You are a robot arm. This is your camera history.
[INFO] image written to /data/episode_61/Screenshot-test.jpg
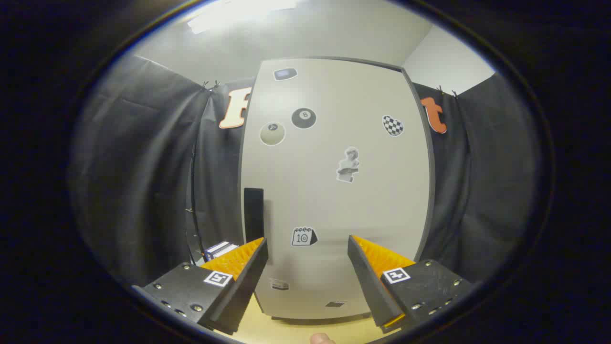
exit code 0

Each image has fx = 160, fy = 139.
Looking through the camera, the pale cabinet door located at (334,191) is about 232mm away.
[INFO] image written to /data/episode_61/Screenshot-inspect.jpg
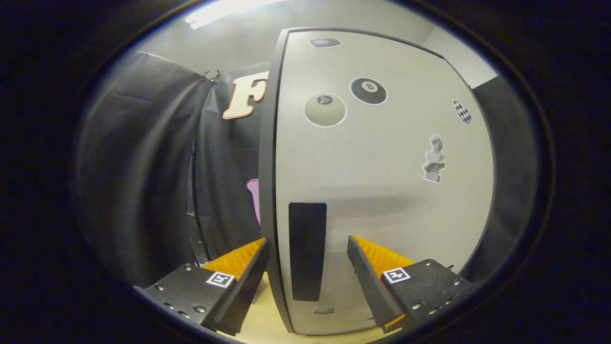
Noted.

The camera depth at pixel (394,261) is 86mm.
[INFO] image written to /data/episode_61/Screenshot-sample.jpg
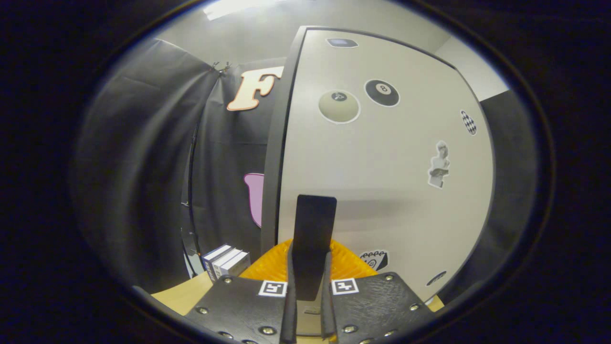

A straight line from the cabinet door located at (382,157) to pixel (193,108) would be 847mm long.
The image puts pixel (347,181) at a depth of 150mm.
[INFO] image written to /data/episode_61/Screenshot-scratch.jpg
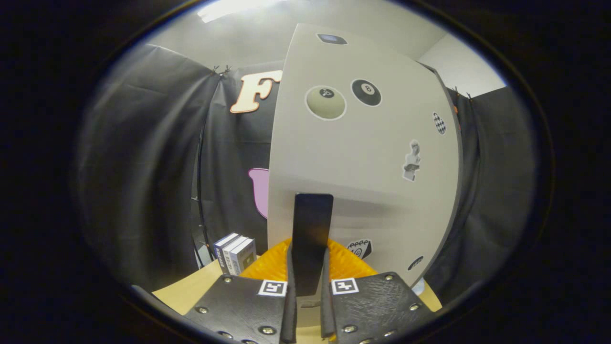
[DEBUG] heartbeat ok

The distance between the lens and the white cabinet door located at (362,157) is 161mm.
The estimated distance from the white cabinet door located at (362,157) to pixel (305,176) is 66mm.
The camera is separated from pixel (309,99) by 145mm.
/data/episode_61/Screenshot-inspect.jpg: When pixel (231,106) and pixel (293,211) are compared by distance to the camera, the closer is pixel (293,211).
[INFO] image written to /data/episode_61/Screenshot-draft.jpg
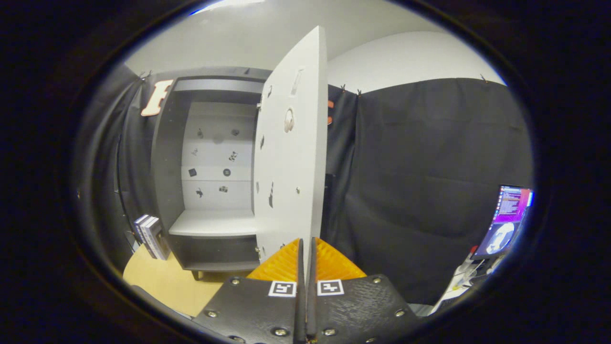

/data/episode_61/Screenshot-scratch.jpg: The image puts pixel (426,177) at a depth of 181mm.
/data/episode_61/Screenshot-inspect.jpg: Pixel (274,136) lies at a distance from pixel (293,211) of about 91mm.
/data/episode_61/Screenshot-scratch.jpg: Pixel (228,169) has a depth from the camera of 656mm.
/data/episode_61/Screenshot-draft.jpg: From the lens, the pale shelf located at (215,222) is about 533mm away.
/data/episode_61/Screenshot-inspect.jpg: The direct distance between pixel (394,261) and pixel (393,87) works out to 225mm.
